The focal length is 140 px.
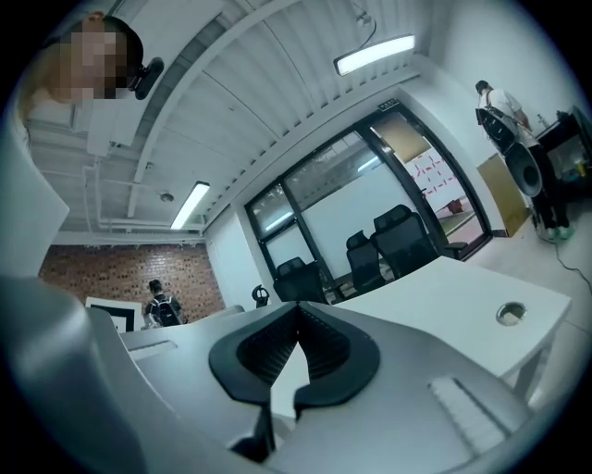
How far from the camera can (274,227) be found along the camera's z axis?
2.448 metres

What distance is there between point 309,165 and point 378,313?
2297 millimetres

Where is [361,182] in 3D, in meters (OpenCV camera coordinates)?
(0.920, -0.741, 1.860)

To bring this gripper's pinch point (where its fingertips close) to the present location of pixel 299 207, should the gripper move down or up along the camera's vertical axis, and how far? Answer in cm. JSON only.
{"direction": "up", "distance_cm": 48.2}

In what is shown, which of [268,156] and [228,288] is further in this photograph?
[228,288]

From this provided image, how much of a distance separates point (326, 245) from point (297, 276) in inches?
32.92

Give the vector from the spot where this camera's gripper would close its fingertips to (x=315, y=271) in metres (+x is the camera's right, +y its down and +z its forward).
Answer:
(0.187, 0.322, 1.247)

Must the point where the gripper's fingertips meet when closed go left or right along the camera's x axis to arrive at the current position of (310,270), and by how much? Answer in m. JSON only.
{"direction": "right", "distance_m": 0.133}

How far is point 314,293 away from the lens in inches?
50.52

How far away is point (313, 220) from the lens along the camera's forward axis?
84.96 inches

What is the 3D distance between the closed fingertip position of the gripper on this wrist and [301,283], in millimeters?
1326

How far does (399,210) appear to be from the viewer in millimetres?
1038

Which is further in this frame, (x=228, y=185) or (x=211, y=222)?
(x=211, y=222)

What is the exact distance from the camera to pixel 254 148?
6.285 feet

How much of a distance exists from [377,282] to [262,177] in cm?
226.4

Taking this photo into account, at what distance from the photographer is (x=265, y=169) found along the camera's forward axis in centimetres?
214.6

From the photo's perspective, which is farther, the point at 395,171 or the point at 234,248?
the point at 234,248

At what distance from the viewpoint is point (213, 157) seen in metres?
1.685

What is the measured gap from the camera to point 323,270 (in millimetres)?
2026

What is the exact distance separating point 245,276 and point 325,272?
1372mm

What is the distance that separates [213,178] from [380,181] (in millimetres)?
2590

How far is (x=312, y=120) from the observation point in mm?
1749

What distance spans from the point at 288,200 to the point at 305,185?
0.383 meters

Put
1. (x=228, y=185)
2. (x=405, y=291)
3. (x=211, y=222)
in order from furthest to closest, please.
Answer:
(x=211, y=222) > (x=228, y=185) > (x=405, y=291)

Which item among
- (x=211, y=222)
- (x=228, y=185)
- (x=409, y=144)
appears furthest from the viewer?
(x=211, y=222)

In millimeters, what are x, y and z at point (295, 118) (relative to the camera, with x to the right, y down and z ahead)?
(-32, -1680, 1706)

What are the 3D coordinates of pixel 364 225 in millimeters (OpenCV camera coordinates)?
(933, -118, 1831)
